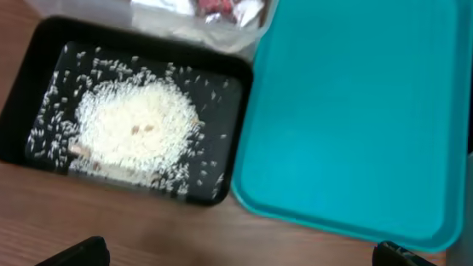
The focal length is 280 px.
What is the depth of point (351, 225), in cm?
35.2
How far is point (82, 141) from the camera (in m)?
0.342
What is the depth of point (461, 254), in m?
0.347
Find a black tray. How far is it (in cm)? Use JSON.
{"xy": [219, 68], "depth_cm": 36.7}
